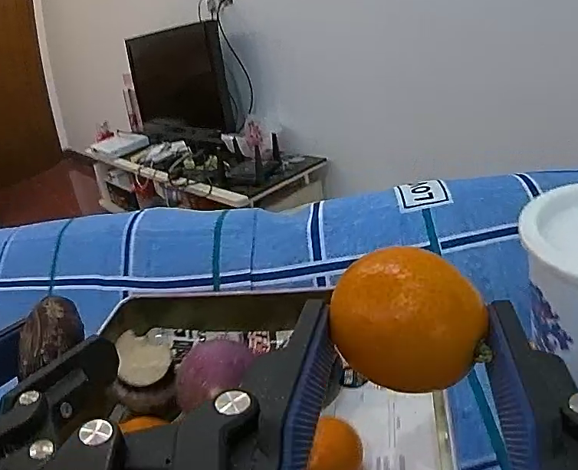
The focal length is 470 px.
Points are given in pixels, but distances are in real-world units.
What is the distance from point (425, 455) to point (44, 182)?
419.4cm

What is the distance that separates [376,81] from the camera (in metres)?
1.35

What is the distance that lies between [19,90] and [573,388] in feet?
15.26

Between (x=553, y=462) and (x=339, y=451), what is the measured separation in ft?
0.45

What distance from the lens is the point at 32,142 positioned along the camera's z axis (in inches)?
153.88

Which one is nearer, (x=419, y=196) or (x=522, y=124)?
(x=419, y=196)

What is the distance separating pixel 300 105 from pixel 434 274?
1591 millimetres

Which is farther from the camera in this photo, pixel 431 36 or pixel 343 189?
pixel 343 189

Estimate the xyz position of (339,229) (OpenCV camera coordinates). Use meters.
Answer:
(0.035, -0.004, 0.322)

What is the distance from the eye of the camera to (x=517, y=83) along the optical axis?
1034 millimetres

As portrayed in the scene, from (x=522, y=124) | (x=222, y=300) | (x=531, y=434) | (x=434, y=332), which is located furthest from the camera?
(x=522, y=124)

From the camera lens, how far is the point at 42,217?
3.00 metres

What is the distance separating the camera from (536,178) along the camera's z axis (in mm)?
308

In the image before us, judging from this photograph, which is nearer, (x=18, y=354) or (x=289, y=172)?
(x=18, y=354)

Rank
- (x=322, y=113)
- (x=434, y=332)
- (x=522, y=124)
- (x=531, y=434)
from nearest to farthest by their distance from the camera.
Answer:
1. (x=531, y=434)
2. (x=434, y=332)
3. (x=522, y=124)
4. (x=322, y=113)

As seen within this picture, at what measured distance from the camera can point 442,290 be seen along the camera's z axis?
10.1 cm

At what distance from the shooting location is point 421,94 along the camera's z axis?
1258 millimetres

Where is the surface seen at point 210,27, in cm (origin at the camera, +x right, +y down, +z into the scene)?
(-32.1, -74.4, 161.3)

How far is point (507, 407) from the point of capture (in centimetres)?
8.5

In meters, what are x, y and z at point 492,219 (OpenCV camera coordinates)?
(0.135, -0.009, 0.293)

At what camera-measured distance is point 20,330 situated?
0.539ft

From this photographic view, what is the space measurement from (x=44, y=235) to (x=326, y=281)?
267 millimetres

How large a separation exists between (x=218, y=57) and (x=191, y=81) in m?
0.21
